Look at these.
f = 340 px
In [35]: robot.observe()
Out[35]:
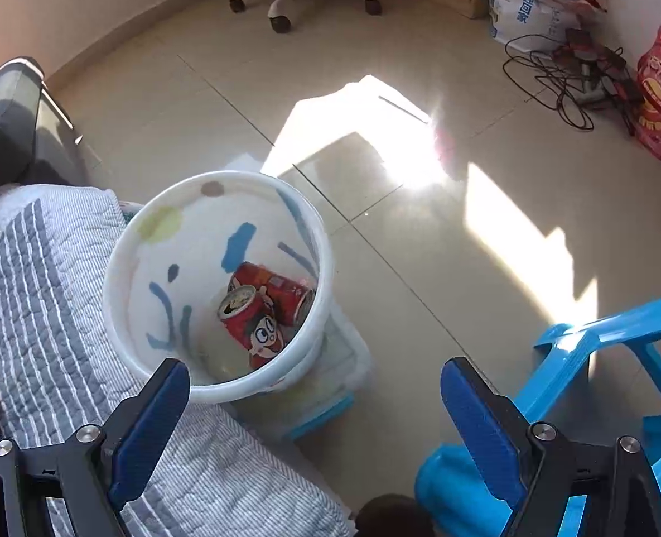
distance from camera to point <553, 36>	71.7 centimeters
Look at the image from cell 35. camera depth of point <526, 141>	66.1 centimeters
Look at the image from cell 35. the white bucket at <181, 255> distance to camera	33.0 centimeters
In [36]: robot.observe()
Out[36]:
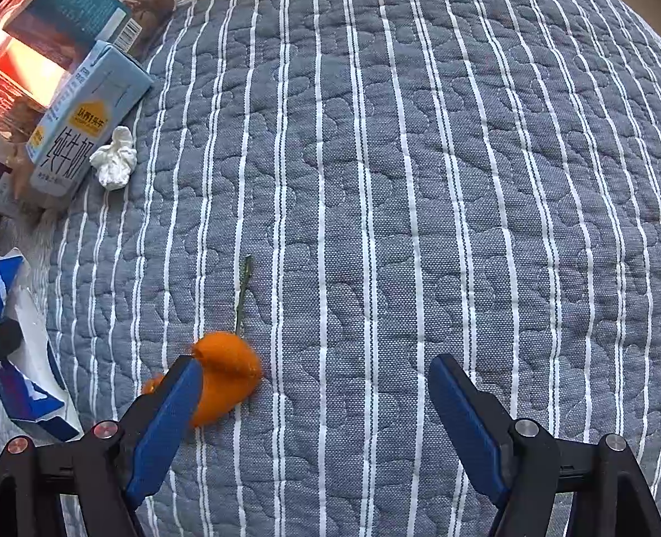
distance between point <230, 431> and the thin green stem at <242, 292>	7.0 centimeters
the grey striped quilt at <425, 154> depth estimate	15.6 centimeters
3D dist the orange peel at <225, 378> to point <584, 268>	17.5 centimeters
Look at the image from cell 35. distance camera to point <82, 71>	99.0 centimeters
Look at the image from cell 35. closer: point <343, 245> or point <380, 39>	point <343, 245>
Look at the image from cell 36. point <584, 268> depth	13.1 centimeters
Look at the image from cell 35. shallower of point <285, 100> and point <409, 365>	point <409, 365>
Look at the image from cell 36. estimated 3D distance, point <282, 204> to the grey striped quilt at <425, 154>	7.5 centimeters
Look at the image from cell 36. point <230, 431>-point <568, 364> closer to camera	point <568, 364>
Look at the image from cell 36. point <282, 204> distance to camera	16.8 centimeters
